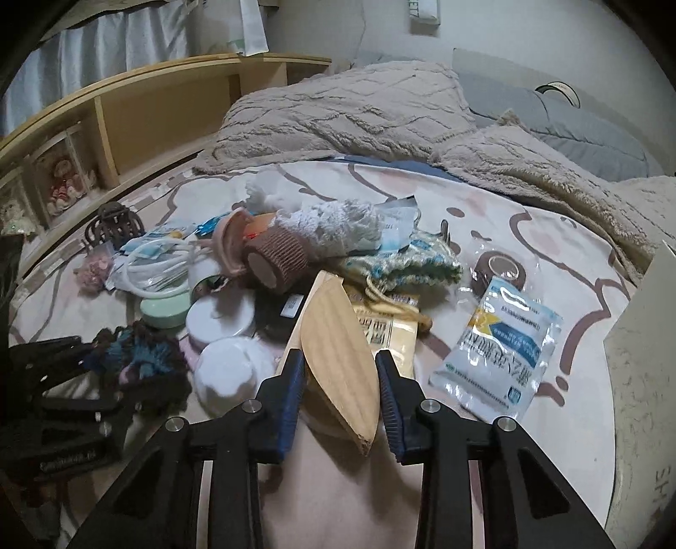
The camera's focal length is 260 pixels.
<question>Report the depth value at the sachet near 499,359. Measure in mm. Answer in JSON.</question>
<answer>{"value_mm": 134}</answer>
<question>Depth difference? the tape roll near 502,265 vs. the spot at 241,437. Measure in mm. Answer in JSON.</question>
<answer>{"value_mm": 123}</answer>
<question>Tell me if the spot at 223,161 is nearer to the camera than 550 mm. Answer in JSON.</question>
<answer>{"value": true}</answer>
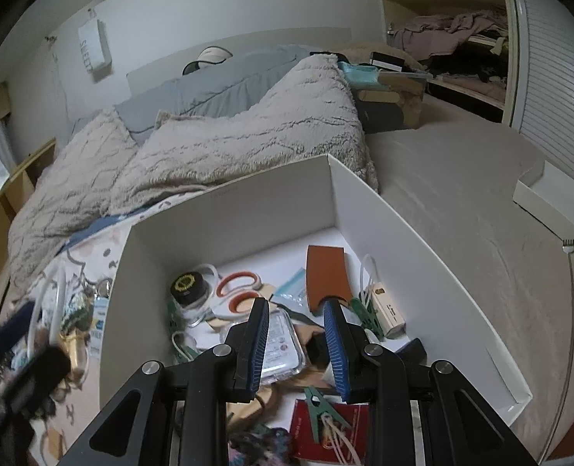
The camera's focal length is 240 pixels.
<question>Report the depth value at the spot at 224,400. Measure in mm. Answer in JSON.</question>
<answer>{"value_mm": 62}</answer>
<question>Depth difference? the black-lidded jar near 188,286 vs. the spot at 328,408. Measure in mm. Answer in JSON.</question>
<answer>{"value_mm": 134}</answer>
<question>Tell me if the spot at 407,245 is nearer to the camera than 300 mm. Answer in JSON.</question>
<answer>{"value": true}</answer>
